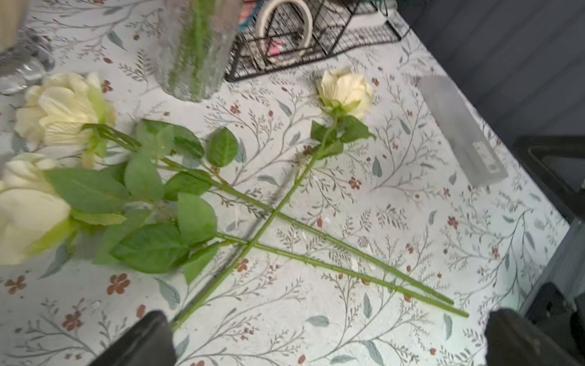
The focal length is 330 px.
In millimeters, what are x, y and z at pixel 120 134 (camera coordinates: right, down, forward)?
(-162, -46, 336)

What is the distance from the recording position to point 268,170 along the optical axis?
406mm

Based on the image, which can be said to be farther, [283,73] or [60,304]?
[283,73]

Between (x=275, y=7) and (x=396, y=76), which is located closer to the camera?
(x=275, y=7)

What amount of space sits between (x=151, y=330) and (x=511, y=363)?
9.2cm

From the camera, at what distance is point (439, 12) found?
2.145 ft

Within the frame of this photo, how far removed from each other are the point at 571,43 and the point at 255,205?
0.57 m

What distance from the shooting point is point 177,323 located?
0.31 m

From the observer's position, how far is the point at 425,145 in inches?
20.75

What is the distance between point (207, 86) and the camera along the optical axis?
39.8 cm

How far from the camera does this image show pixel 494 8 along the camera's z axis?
0.57 metres

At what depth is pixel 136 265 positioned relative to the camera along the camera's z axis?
294 mm

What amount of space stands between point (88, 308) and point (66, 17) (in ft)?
1.01

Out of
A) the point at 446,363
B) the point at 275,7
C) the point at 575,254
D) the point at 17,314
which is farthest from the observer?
the point at 575,254

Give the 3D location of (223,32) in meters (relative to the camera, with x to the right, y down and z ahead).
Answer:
(-0.069, -0.146, 0.337)

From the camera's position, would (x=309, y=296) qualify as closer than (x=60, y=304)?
No

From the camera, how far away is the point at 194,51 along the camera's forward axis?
1.144ft

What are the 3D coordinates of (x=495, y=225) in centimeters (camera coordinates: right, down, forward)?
(31.5, 6.0, 50.0)

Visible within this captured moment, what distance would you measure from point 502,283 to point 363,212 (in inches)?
8.71

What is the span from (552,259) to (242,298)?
489 mm

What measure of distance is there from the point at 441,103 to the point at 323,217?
1.044 ft

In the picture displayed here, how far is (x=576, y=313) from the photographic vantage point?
1.199ft

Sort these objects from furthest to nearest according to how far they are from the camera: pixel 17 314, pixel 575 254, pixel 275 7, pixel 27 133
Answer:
pixel 575 254
pixel 275 7
pixel 27 133
pixel 17 314
